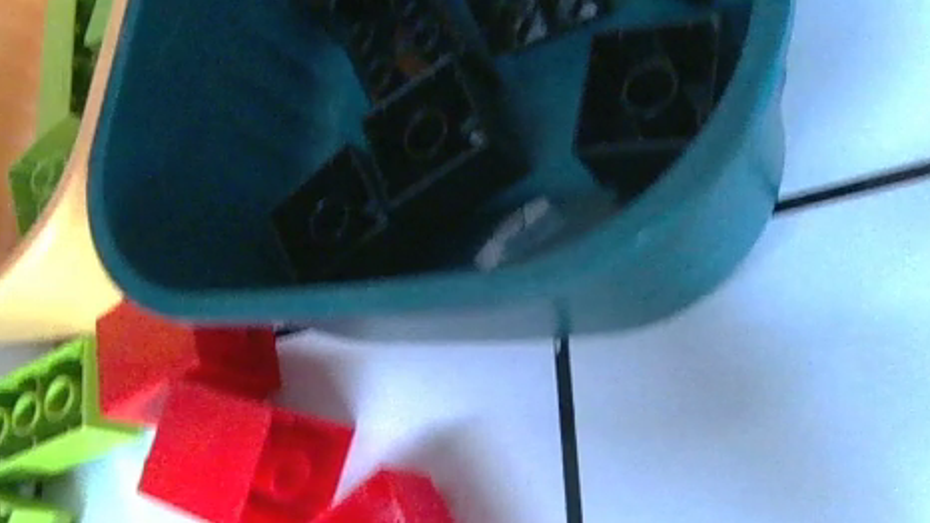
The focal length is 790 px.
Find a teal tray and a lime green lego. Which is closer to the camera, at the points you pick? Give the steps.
Teal tray: at (232, 96), depth: about 22.0 cm
Lime green lego: at (32, 426), depth: about 24.7 cm
Comparison: 22.0 < 24.7
Closer to the camera: teal tray
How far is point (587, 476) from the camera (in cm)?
18.2
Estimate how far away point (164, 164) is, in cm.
20.1
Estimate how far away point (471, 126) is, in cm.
19.9
